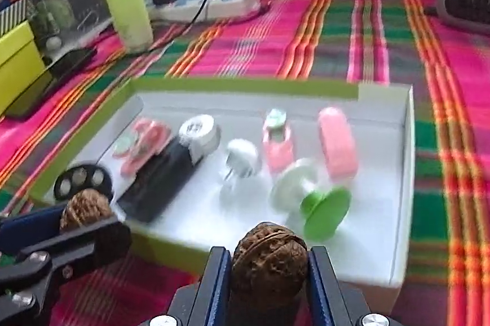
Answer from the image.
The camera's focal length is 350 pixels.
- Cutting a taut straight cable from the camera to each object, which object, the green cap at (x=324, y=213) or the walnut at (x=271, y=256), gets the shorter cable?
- the walnut
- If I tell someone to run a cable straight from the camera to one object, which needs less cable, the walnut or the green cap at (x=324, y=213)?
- the walnut
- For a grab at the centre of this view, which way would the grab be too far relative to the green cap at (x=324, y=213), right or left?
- left
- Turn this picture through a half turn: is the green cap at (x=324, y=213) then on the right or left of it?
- left
